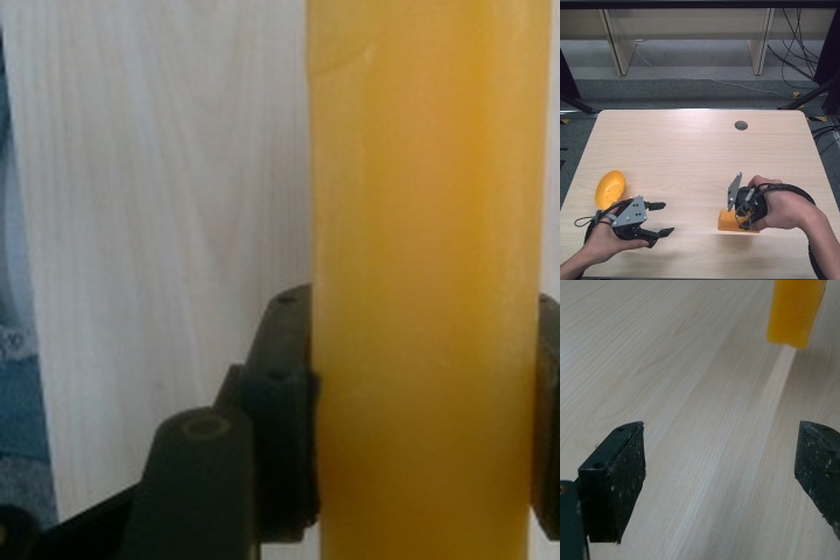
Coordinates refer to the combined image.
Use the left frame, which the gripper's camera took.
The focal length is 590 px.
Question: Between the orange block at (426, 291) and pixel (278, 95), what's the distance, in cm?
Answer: About 13.8 cm.

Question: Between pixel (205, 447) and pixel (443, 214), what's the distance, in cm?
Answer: About 3.7 cm.

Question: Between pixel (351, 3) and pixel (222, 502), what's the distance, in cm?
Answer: About 5.3 cm.

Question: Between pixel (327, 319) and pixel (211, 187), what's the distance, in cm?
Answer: About 13.1 cm.

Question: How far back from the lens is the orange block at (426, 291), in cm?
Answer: About 6.7 cm.

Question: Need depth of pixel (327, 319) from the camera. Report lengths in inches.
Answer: About 2.9 in.

